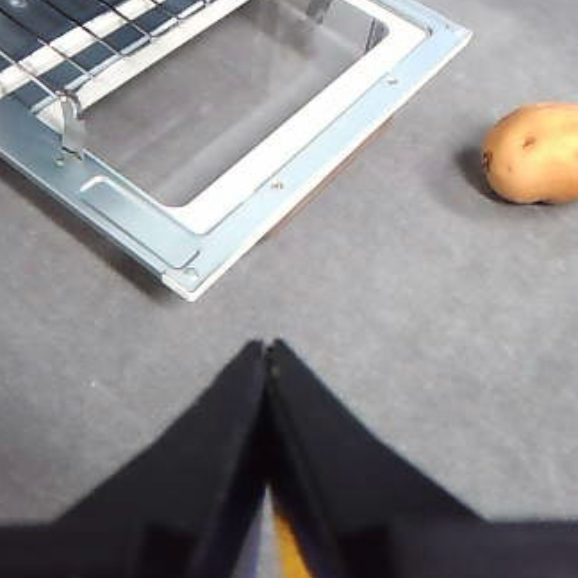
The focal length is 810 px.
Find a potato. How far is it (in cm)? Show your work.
Location: (550, 150)
Edge pixels: (558, 104), (558, 202)
Size in pixels = 202 − 104 = 98 px
Real size ≈ 6.0 cm
Distance from the camera = focal length × real size / size in pixels = 810 × 6.0 / 98 = 49.6 cm
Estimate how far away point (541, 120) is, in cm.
49.5
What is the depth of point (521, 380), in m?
0.441
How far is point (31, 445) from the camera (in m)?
0.376
